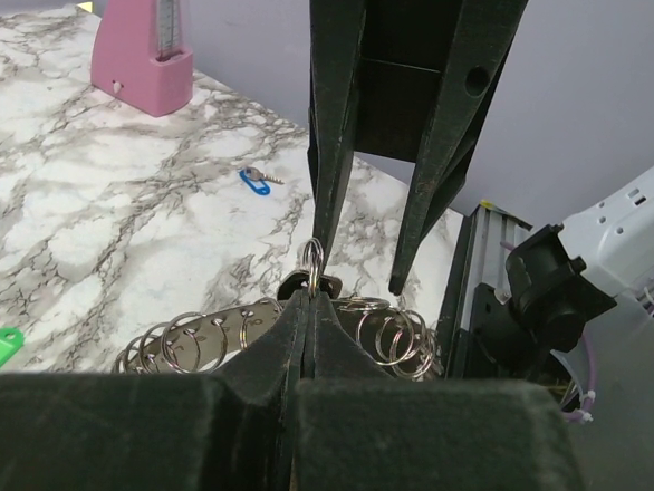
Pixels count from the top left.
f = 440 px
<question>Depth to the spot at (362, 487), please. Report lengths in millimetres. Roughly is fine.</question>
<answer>Roughly 29 millimeters.</answer>
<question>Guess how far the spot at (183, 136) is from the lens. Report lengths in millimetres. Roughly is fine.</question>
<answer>556 millimeters.</answer>
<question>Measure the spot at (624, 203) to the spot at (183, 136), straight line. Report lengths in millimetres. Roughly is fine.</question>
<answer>I'd say 481 millimeters.</answer>
